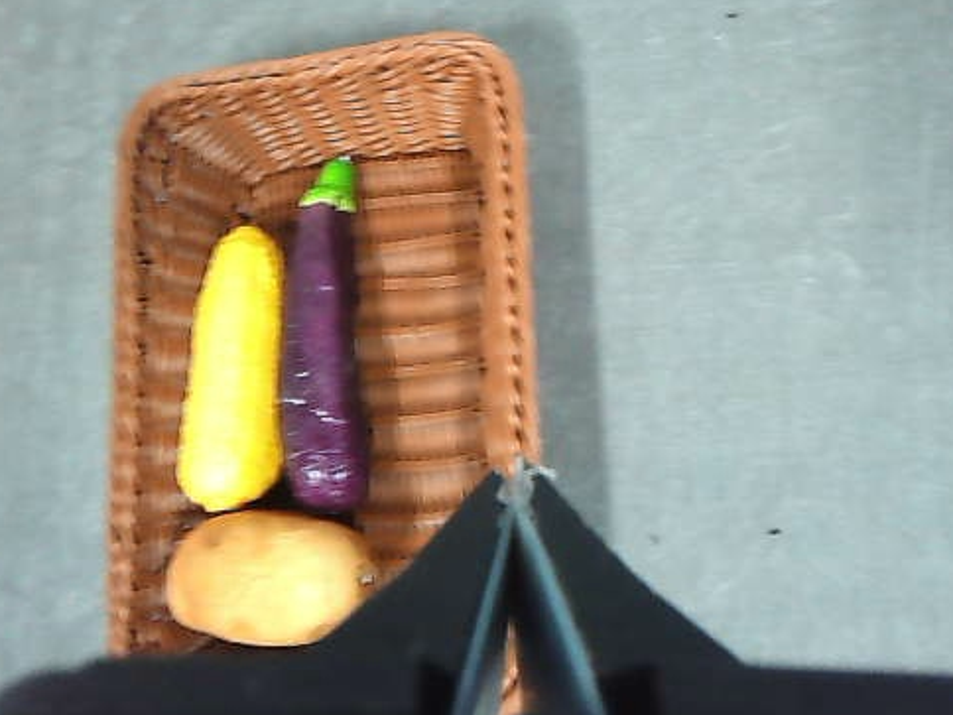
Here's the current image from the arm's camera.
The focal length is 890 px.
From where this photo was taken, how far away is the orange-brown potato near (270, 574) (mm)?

Roughly 362 mm

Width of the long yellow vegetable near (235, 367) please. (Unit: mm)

Roughly 41 mm

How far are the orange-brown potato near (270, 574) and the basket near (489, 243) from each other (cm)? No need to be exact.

Roughly 17 cm

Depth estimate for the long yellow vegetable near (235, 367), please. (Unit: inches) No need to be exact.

Roughly 16 in

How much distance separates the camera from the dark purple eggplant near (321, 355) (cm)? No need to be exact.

Roughly 39 cm

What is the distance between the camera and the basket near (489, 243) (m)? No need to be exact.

Roughly 0.41 m

